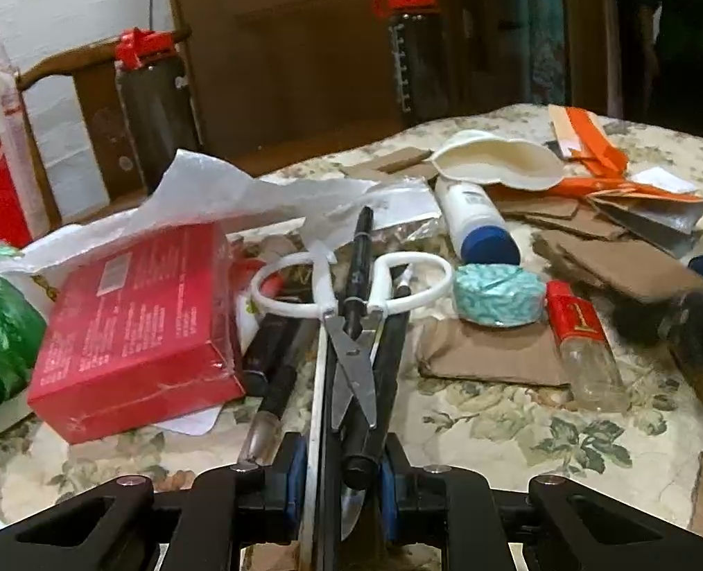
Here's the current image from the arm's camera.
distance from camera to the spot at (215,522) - 7.8 centimeters
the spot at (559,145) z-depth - 43.1 centimeters
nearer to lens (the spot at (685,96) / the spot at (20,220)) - the spot at (20,220)
